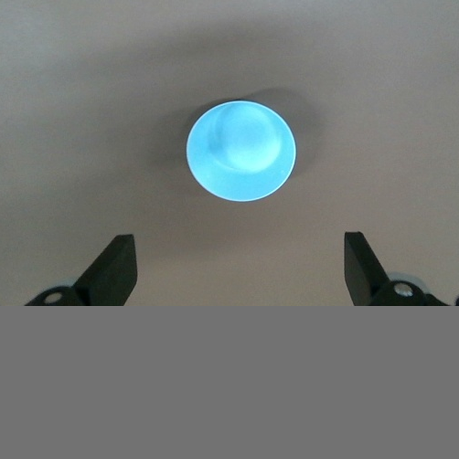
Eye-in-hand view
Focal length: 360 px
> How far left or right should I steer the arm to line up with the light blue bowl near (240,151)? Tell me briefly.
About 0.6 inches left.
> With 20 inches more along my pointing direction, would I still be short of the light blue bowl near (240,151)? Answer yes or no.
No
